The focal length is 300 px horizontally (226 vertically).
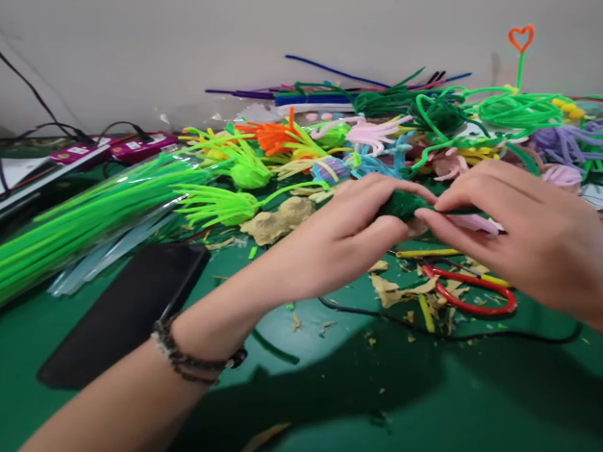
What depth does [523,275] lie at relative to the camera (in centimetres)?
13.7

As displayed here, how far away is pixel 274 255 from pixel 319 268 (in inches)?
1.11

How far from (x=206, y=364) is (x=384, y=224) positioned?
0.447 ft

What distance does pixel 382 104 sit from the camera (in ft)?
1.345

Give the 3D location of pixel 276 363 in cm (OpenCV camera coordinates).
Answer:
(-1.7, 14.9, 29.9)

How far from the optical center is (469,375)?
26.3 cm

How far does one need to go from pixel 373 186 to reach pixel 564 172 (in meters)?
0.346

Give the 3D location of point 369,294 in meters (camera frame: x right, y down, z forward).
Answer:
(0.070, 0.090, 0.324)

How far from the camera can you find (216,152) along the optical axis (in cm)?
49.4

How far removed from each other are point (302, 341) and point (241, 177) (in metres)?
0.277

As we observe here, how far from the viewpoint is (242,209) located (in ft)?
1.305

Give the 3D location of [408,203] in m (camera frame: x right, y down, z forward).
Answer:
(0.063, -0.017, 0.173)

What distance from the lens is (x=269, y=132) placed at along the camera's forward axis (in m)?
0.423

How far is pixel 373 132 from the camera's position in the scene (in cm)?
39.3

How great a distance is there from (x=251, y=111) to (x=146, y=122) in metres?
0.236

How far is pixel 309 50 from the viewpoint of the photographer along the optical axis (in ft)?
4.387

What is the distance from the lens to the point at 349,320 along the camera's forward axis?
1.024ft
